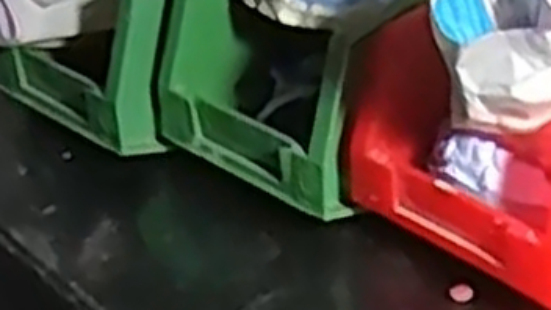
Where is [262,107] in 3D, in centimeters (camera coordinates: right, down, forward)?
(-0.6, -2.1, 50.7)

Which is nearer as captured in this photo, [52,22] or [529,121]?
[529,121]

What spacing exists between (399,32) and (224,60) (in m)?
0.104

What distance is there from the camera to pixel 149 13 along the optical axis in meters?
0.474

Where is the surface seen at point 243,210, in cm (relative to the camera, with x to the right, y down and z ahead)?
(-1.3, 2.3, 48.3)

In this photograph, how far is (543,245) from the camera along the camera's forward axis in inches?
14.90

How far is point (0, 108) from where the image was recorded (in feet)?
1.822

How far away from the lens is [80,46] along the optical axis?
0.543 metres

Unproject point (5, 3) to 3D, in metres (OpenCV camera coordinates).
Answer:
(-0.115, -0.065, 0.492)

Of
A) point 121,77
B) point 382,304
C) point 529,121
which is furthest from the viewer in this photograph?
point 121,77

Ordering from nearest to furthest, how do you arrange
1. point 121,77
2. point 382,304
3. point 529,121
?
point 529,121
point 382,304
point 121,77

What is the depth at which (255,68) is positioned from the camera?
1.678 ft

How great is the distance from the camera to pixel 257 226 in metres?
0.472

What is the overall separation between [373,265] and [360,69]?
3.08 inches

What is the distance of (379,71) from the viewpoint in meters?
0.426

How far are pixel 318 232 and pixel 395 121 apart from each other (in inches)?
2.25

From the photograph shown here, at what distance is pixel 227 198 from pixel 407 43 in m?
0.117

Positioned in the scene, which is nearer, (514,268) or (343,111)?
(514,268)

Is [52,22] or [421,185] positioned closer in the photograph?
[421,185]

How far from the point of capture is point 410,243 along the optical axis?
1.487ft

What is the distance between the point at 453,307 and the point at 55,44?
23.0 cm

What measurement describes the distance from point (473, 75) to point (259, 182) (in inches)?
5.60

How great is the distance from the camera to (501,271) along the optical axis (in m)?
0.394
